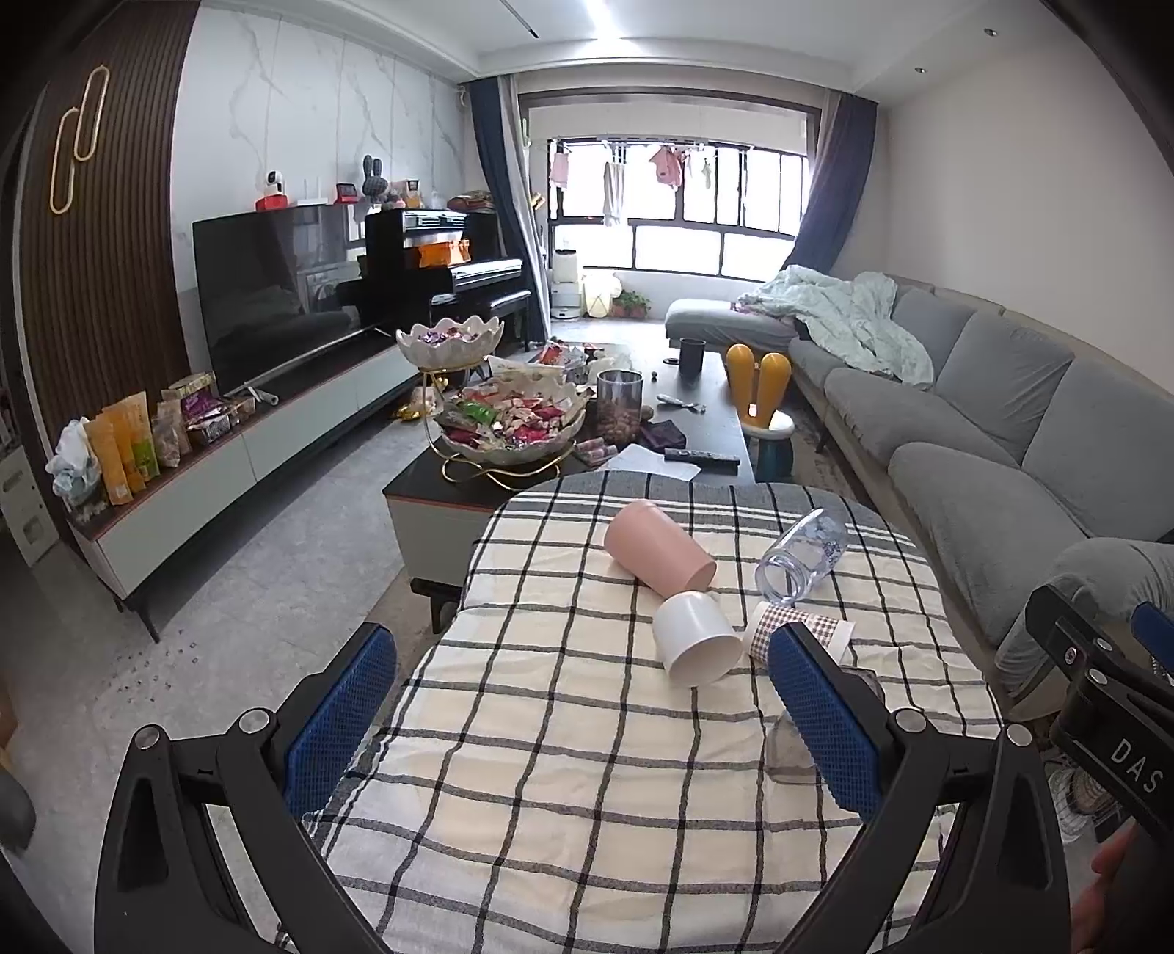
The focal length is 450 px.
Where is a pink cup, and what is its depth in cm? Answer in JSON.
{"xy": [642, 538], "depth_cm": 44.8}
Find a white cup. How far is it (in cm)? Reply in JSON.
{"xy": [698, 647], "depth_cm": 33.1}
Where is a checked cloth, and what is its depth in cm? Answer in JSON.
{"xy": [540, 796], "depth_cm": 27.5}
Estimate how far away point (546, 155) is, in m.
3.352
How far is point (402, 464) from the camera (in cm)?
176.7
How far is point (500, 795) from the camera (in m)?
0.274
